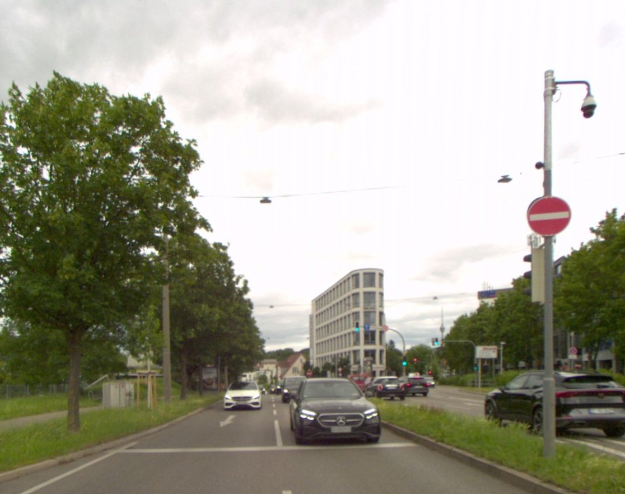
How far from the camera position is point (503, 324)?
72096 millimetres

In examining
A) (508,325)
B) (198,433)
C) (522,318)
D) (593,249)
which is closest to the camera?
(198,433)

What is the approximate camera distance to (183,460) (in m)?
9.49

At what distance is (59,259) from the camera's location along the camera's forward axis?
12.6 meters

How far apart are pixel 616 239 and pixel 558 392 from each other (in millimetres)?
40735

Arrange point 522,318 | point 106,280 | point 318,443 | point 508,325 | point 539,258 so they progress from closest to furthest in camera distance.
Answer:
point 539,258 → point 318,443 → point 106,280 → point 522,318 → point 508,325

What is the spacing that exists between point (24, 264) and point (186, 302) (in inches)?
538

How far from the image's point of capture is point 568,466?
7282 mm

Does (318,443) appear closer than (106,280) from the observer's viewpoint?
Yes

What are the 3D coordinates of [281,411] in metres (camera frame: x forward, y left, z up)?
(23.08, 1.55, -7.66)

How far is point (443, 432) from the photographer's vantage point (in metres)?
11.2

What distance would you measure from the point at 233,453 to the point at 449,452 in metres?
4.47

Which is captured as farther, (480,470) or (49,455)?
(49,455)

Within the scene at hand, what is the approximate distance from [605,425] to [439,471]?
371 cm

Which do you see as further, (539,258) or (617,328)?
(617,328)

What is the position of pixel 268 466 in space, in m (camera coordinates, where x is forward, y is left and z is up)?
(8.84, 0.84, -4.03)

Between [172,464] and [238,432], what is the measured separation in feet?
18.2

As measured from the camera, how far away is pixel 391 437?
12.8m

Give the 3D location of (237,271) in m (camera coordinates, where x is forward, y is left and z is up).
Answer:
(29.03, 4.37, -1.39)

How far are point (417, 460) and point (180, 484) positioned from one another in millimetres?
4568

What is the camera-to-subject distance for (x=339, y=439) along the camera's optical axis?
12255mm

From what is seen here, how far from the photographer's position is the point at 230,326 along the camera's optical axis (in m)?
30.8

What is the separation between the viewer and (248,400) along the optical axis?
23.0m
